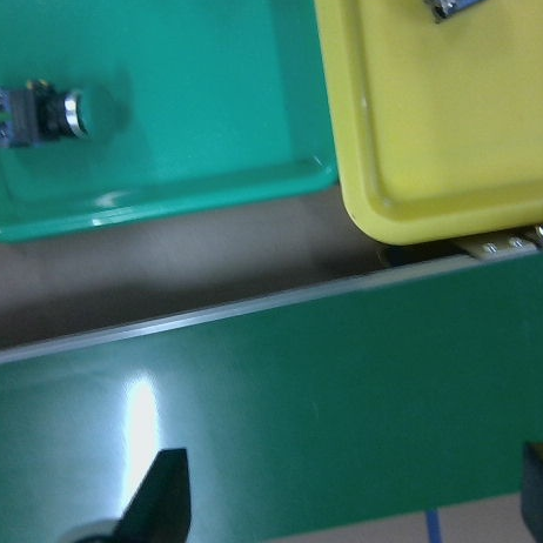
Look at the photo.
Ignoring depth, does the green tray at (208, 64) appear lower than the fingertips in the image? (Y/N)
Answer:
N.
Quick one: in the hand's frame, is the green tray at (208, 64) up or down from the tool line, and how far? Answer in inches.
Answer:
Go 6.4 in up.
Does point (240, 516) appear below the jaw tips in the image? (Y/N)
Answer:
Y.
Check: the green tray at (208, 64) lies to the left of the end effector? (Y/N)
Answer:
Y.
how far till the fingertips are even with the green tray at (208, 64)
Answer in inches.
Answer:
Approximately 8.3 in.
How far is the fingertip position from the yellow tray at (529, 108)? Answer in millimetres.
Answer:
The gap is 285 mm.
